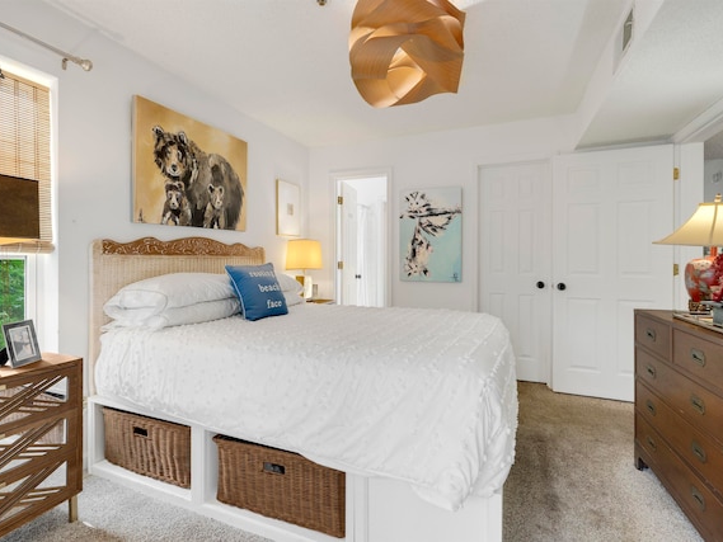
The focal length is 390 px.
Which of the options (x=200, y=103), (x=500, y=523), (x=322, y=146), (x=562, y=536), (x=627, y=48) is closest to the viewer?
(x=500, y=523)

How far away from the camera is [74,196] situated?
6.98 feet

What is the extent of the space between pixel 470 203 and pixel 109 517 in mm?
3672

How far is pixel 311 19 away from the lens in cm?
218

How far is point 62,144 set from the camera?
2075 mm

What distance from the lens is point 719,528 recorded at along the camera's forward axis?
150 cm

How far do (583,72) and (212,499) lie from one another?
354 centimetres

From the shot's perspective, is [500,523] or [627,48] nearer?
[500,523]

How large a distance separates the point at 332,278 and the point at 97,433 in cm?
281

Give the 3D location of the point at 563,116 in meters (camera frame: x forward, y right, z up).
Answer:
(3.67, 1.85, 1.42)

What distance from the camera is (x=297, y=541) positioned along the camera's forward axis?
156cm

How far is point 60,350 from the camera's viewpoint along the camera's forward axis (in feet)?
6.75

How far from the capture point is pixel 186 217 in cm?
282

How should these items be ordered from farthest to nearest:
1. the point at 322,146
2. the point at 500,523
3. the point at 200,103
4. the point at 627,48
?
the point at 322,146 > the point at 200,103 > the point at 627,48 > the point at 500,523

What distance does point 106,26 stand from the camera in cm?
219

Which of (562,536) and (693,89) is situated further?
(693,89)

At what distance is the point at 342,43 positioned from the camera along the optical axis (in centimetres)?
242

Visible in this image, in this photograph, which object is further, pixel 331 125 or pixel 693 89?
pixel 331 125

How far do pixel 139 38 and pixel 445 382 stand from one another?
263 cm

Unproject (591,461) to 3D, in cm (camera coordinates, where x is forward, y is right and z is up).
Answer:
(233, 133, -111)

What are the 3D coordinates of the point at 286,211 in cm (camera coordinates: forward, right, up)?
(417, -81, 64)

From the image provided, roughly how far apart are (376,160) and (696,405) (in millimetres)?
3438

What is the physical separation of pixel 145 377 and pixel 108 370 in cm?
29
